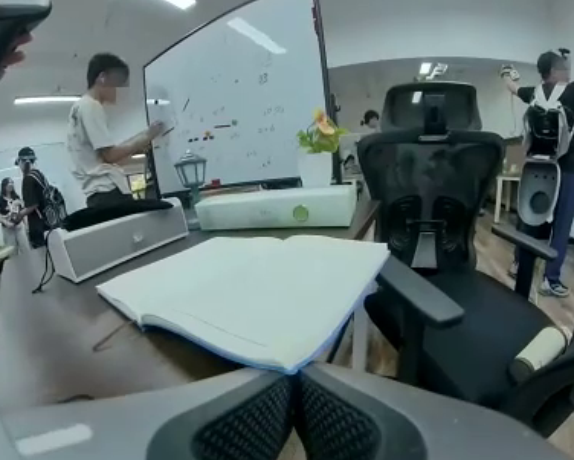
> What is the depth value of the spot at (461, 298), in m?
0.582 meters
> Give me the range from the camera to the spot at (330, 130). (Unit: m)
0.432 meters
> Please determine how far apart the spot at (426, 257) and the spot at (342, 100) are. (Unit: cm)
388.4 centimeters
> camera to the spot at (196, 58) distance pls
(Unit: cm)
105.3 centimeters
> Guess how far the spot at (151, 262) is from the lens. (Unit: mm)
330 millimeters
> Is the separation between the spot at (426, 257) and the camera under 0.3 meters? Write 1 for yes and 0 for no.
0
